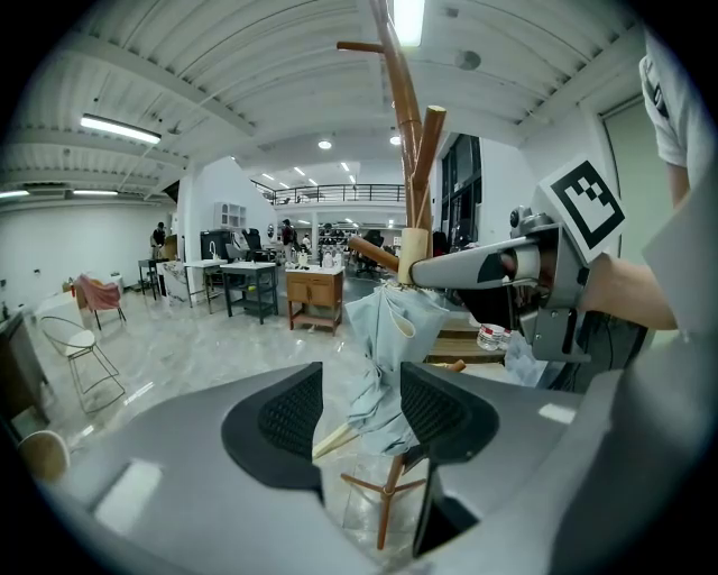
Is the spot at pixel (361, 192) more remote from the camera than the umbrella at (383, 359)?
Yes
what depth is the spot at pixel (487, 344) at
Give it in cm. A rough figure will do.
About 145 centimetres
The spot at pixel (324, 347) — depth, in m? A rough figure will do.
About 1.66 metres
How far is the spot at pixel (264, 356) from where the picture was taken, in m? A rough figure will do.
About 1.41 metres
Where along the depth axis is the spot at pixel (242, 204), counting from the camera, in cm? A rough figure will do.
About 362 centimetres
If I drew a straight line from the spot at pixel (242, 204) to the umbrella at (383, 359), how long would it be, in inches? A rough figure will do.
About 201 inches
